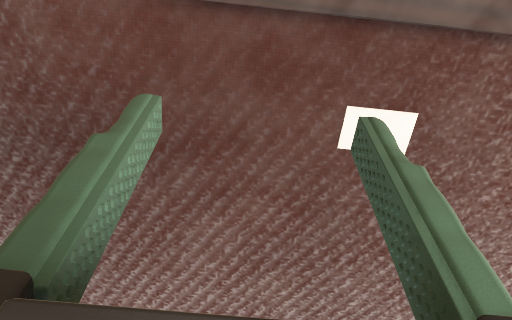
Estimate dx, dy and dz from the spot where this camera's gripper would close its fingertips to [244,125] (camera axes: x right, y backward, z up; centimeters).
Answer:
(-1.1, -17.0, 1.4)

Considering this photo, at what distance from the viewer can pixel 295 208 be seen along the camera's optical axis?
0.381m

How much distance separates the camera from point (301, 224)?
39.1 centimetres

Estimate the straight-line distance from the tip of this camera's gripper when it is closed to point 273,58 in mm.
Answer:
155

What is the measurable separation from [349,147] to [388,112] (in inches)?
1.71

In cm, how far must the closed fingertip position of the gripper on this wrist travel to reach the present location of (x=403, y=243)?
8.0

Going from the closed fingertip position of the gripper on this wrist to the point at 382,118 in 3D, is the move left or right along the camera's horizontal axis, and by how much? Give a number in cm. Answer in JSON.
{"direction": "right", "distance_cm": 10.4}

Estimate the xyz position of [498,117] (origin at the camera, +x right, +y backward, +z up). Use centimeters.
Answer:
(20.1, -33.0, 3.5)

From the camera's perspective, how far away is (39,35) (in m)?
0.302

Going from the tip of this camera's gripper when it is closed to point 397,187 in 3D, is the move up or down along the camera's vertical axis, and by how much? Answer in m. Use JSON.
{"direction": "down", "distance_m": 0.023}

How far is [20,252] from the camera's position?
8.1cm

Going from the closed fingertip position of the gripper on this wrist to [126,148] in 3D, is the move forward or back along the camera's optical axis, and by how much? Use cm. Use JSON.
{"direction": "back", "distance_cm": 4.5}

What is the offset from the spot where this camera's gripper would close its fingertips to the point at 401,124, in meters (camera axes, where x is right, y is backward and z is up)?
(0.121, -0.166, 0.015)

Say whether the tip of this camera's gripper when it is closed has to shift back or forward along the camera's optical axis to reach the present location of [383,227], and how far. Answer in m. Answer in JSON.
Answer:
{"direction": "back", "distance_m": 0.044}

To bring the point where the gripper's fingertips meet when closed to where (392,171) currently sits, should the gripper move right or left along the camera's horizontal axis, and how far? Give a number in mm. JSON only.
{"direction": "right", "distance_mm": 43}

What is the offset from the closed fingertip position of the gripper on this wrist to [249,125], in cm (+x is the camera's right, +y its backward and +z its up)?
(-0.7, -17.0, 1.4)

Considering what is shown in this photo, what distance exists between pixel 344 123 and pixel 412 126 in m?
0.057

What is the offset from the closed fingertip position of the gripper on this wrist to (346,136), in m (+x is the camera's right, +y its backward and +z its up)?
(0.076, -0.173, 0.005)

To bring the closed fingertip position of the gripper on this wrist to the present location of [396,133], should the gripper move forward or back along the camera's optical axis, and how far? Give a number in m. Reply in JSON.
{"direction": "forward", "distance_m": 0.170}
